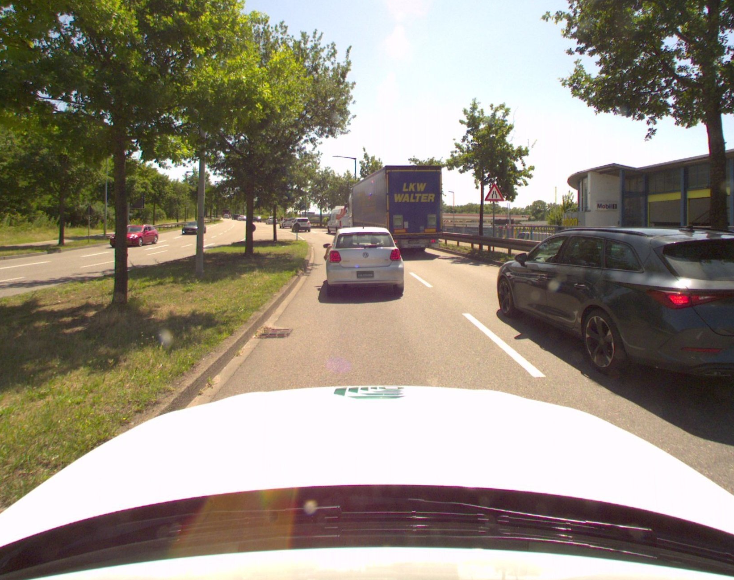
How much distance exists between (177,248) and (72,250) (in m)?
6.49

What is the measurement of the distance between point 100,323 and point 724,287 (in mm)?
7263

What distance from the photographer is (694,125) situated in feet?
27.8

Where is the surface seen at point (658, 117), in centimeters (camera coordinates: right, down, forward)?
(632, -367, 898)

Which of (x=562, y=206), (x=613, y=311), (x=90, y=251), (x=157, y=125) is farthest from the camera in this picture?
(x=562, y=206)

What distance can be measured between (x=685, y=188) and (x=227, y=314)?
28814 millimetres

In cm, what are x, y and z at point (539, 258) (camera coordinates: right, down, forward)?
(236, -45, 596)

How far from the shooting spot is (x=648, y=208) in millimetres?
28525

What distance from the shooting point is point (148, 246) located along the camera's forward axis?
29.4 m

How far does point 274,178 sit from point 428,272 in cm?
890

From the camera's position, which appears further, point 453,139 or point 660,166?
point 660,166

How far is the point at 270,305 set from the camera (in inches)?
298

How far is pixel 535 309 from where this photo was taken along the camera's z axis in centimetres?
589

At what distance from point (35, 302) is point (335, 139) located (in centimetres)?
1317

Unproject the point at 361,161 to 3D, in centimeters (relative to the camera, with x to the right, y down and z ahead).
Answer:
(-58, -1273, 4220)

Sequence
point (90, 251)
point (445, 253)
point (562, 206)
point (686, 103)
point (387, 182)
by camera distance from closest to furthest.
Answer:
1. point (686, 103)
2. point (387, 182)
3. point (445, 253)
4. point (90, 251)
5. point (562, 206)

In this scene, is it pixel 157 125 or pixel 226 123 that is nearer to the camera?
pixel 157 125

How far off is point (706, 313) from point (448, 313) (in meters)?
4.01

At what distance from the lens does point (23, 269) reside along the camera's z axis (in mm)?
16394

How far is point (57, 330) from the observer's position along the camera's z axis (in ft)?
20.0

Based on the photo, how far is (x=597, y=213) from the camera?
30607mm

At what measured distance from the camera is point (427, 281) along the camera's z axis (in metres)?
11.1

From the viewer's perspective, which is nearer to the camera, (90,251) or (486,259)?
(486,259)
